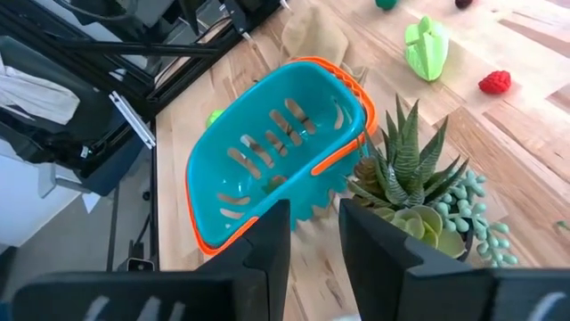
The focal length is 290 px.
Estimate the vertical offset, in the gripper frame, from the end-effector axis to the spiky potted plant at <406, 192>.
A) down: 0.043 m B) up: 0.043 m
A

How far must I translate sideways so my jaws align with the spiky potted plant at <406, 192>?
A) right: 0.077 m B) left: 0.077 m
A

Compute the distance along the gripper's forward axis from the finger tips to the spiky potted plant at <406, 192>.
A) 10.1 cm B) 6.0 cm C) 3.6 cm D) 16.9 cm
A

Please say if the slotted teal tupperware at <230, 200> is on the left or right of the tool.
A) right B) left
B

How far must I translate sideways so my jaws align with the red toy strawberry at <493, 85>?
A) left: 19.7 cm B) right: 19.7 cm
B

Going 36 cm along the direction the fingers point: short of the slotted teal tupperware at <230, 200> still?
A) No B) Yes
A

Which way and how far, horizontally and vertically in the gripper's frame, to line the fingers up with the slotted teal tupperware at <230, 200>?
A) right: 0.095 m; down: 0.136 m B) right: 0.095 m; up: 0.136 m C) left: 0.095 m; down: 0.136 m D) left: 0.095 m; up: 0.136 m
C

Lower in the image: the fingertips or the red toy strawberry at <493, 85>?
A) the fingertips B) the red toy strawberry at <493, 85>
A

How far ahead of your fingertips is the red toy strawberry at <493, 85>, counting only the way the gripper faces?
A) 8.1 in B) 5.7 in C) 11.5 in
A

